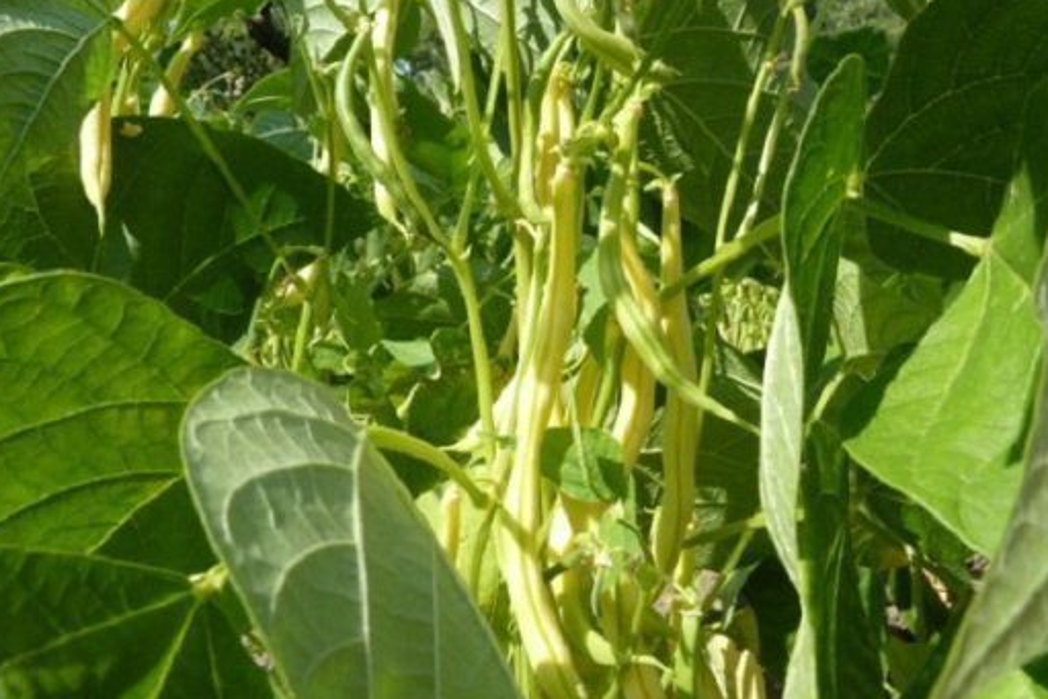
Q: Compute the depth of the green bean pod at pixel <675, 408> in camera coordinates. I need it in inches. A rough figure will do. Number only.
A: 29
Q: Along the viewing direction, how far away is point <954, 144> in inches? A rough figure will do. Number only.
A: 30
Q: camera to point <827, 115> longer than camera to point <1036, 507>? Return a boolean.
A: True
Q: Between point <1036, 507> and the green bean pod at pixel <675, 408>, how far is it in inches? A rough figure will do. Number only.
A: 10
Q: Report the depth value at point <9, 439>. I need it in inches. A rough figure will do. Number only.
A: 26
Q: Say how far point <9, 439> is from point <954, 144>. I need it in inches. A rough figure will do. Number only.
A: 12
